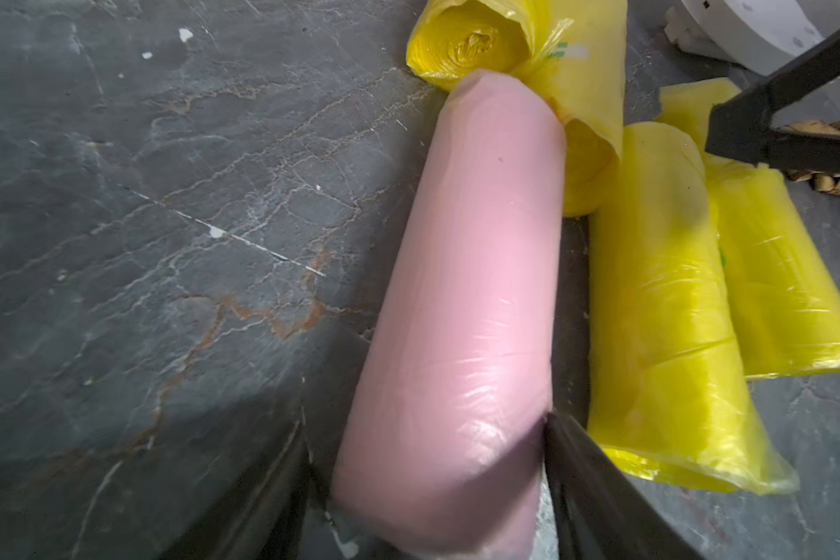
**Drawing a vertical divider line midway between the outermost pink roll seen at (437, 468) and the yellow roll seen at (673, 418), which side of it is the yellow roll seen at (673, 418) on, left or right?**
Right.

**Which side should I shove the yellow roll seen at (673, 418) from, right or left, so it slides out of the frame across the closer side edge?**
Left.

